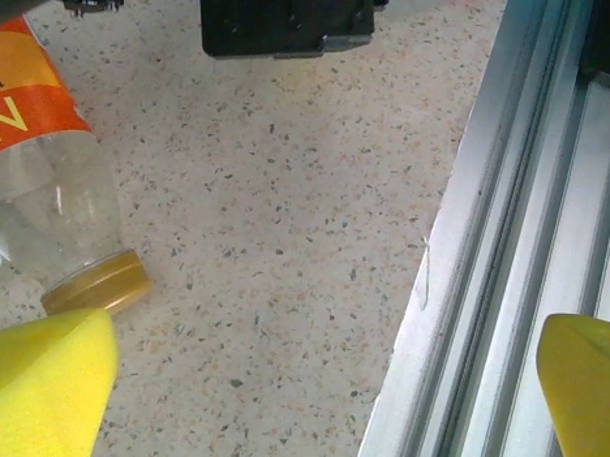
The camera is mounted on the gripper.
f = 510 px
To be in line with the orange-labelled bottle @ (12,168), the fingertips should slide 4.9 inches left.
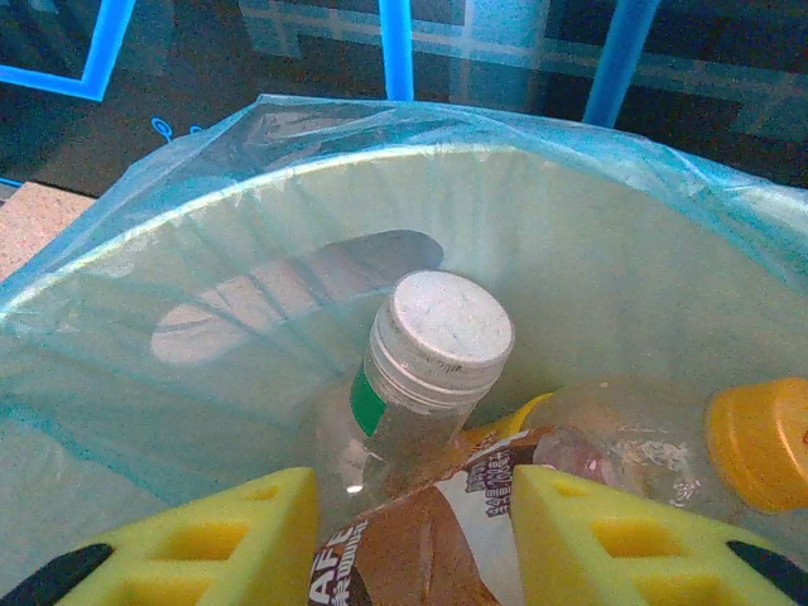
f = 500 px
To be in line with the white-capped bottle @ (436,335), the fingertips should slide 0.3 inches right.
